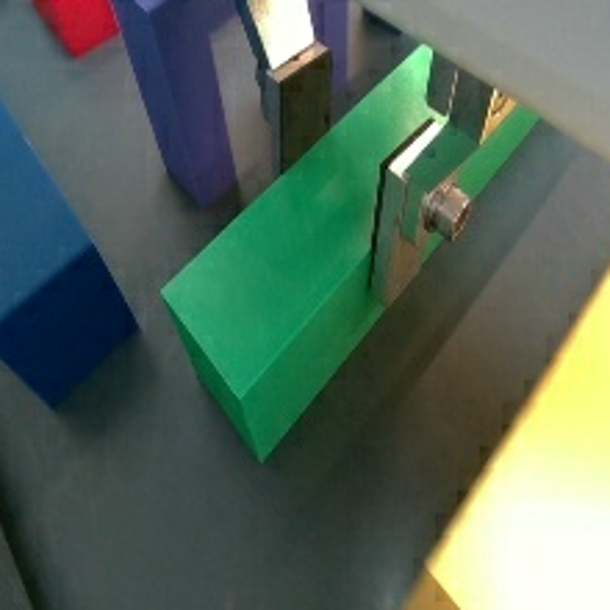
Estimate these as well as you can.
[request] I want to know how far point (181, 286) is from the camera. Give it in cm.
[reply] The distance between the lens and point (181, 286) is 12.1 cm.
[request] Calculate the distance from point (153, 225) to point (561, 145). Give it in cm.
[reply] Point (561, 145) lies at a distance from point (153, 225) of about 18.4 cm.
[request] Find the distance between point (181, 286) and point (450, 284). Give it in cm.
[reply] Going straight from point (181, 286) to point (450, 284) covers 10.0 cm.
